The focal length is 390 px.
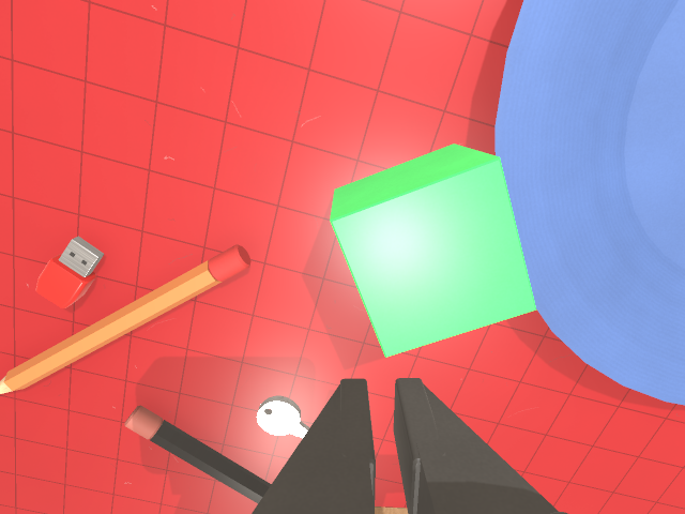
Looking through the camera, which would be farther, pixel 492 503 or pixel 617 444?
pixel 617 444

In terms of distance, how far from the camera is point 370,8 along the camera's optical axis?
13.5cm

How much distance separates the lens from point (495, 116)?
146mm

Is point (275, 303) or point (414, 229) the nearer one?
point (414, 229)

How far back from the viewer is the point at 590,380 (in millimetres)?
186

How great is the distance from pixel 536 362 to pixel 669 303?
2.26 inches

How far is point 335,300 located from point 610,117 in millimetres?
124

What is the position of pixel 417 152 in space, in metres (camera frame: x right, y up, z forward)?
(0.029, 0.040, 0.151)

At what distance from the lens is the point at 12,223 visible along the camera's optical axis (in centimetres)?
16.2

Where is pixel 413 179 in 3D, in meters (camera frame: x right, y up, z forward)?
(0.021, 0.023, 0.119)

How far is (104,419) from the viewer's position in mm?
197

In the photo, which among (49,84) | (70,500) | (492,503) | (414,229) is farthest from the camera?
(70,500)

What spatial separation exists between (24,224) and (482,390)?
8.43 inches

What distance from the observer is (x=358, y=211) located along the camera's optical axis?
4.32 inches

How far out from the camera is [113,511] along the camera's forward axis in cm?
21.9

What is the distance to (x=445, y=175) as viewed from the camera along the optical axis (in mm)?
109

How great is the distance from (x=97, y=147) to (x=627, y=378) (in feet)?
0.763
